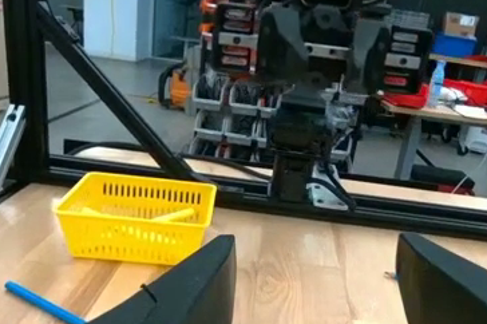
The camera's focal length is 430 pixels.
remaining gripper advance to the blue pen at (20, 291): 0.218 m
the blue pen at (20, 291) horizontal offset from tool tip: 0.233 m to the left
